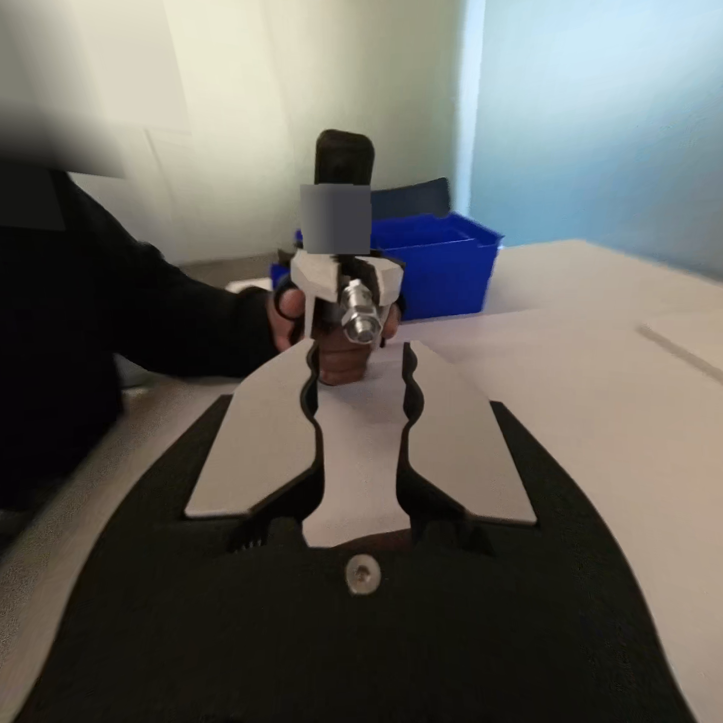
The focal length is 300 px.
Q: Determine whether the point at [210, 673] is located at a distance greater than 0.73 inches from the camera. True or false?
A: True
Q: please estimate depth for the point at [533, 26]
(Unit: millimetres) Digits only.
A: 748
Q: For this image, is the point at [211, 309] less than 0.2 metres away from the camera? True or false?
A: False
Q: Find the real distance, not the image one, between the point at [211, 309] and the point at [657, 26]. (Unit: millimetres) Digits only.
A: 794
